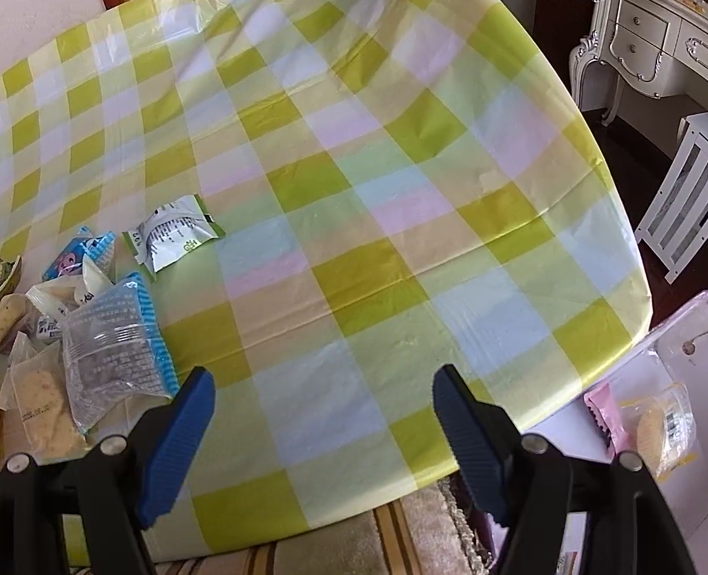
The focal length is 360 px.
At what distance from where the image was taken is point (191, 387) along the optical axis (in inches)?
3.80

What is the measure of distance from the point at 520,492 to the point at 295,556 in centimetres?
13.0

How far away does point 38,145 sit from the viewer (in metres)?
0.342

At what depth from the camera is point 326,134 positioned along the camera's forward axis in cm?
30.9

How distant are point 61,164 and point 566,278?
1.827 ft

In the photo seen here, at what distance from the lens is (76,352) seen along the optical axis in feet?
0.528

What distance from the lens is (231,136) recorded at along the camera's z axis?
1.069 feet

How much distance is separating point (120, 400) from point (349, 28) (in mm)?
411

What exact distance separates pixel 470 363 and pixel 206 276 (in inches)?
7.07

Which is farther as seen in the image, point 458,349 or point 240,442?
point 458,349

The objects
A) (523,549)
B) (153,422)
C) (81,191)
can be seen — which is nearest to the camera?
(523,549)

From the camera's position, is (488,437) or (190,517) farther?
(190,517)

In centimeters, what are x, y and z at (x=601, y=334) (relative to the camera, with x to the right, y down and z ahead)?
(16.0, 3.1, 19.4)

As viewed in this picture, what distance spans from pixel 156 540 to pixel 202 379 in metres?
0.132

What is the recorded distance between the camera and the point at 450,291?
0.717 feet

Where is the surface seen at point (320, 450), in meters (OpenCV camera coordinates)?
(-0.016, 0.083, 0.172)

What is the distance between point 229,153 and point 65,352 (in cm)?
23.1

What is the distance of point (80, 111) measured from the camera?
0.359 meters

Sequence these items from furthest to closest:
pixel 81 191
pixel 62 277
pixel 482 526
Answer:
1. pixel 81 191
2. pixel 62 277
3. pixel 482 526

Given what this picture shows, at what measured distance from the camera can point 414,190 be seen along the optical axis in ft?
0.875

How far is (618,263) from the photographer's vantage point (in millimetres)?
213

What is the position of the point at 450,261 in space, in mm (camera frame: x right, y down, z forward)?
(63, -16, 231)
